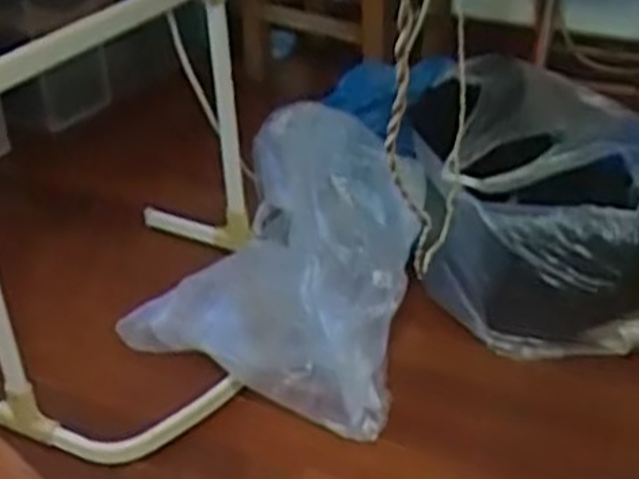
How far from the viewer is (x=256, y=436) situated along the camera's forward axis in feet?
3.591

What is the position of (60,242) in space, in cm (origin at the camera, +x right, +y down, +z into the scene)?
(-45.3, 0.6, 167.5)

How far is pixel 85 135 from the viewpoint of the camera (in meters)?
1.628

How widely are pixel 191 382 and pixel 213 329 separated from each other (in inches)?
18.30

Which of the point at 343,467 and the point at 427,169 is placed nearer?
the point at 343,467

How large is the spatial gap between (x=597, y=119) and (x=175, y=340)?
576 mm

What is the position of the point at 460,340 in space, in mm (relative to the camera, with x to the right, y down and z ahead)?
(182, 130, 1213)

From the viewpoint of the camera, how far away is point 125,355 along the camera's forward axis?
64.07 inches

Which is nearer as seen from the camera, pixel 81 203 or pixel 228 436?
pixel 228 436

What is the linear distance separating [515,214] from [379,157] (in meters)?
0.174

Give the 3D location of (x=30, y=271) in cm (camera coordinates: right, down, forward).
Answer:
(-51.5, 5.7, 171.0)

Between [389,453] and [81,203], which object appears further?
[81,203]

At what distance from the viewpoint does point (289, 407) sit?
108.6 centimetres

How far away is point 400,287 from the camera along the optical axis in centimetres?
107.5

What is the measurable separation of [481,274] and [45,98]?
892 mm

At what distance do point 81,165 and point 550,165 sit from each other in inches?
34.53

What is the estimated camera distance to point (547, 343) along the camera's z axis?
45.60 inches

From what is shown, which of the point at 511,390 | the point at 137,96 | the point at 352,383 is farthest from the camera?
the point at 137,96

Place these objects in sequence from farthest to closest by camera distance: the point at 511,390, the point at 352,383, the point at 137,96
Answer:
1. the point at 137,96
2. the point at 511,390
3. the point at 352,383

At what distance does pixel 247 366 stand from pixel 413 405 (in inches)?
9.63

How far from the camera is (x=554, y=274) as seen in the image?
41.47 inches

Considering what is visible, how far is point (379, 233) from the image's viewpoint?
110.5 centimetres

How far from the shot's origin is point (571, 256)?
3.374ft
